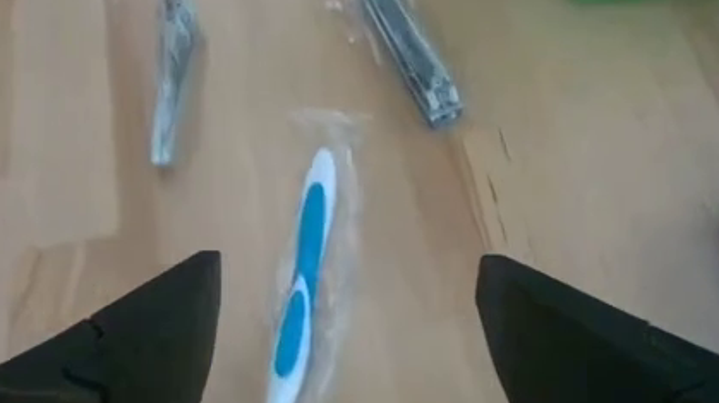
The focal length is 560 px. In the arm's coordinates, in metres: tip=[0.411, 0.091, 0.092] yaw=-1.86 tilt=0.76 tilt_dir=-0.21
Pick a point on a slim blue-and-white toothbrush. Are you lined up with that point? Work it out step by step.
Slim blue-and-white toothbrush: pixel (299, 307)
Spot straight below the gripper: (358, 335)
Gap right in the image ~ -0.020 m
Gap up in the image ~ 0.009 m
Image right, in the arm's axes = (cos(yaw), sin(yaw)) = (cos(-1.86), sin(-1.86)) = (-0.285, -0.958)
Image up, in the arm's axes = (-sin(yaw), cos(yaw)) = (0.958, -0.285)
Move = gap right * image right + gap up * image up = -0.020 * (-0.285, -0.958) + 0.009 * (0.958, -0.285) = (0.014, 0.017) m
New position = tip + move = (0.411, 0.091) + (0.014, 0.017) = (0.425, 0.108) m
Length of the move = sqrt(0.014**2 + 0.017**2) = 0.022 m
Lined up (within 0.02 m)? 0.022 >= 0.02, so no
